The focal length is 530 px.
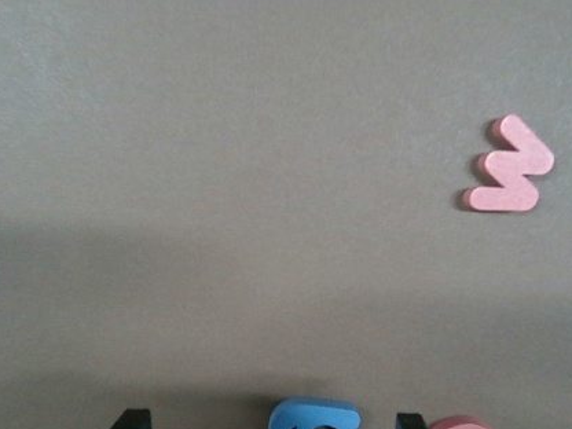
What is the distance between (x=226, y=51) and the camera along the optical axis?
0.192 meters

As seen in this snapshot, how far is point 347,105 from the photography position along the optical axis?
0.636 feet

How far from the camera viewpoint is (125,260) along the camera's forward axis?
0.194m

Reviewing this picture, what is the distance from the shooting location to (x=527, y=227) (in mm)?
197

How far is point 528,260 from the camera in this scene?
0.197 m

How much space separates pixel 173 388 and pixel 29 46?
0.432 ft

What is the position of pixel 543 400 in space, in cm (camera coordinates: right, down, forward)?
(10.1, 7.3, 20.0)

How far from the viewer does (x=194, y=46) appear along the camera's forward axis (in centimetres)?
19.2

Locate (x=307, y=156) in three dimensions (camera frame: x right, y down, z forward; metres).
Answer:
(0.008, -0.021, 0.194)

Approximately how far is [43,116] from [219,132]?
62 millimetres

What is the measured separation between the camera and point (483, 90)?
0.195 m

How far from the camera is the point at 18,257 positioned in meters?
0.193

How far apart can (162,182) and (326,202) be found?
0.059 metres

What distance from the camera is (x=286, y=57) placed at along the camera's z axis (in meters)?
0.193

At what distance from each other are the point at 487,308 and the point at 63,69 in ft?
0.579

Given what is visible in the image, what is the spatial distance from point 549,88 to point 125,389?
0.192 meters

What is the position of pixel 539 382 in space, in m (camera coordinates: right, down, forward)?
(0.099, 0.066, 0.200)

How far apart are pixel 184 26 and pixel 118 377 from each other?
129 mm
